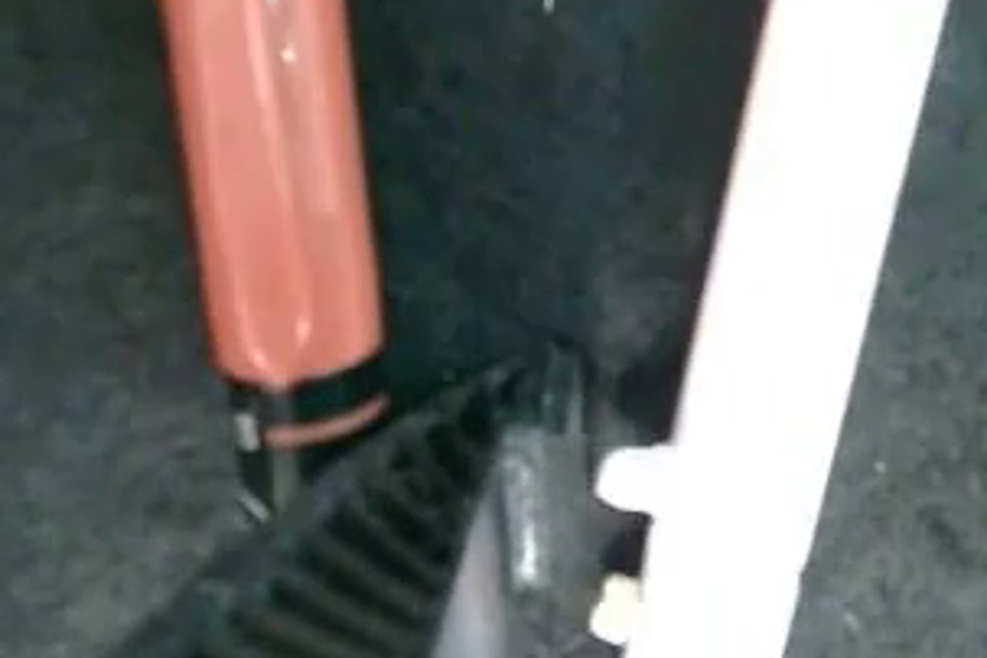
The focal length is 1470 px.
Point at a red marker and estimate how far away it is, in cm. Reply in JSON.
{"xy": [262, 112], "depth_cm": 10.6}
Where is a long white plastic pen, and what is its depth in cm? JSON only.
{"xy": [825, 30], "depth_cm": 10.9}
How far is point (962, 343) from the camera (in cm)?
12.7
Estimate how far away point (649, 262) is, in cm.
12.2
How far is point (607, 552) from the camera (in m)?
0.125
